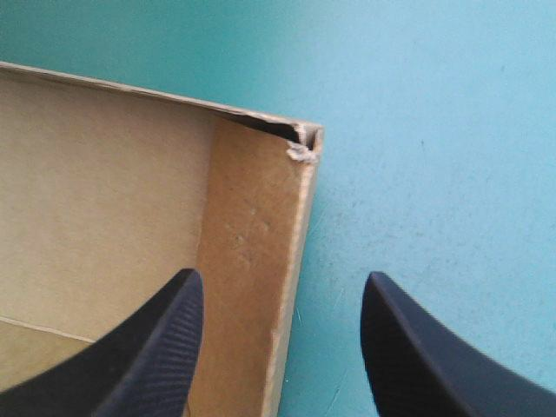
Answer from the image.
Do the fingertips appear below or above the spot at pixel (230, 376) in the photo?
above
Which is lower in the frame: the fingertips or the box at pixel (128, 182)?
the fingertips
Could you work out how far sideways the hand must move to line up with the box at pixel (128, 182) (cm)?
11.0 left
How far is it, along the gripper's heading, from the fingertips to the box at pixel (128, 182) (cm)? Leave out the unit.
19.2
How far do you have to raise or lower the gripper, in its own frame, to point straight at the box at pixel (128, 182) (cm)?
3.4 down
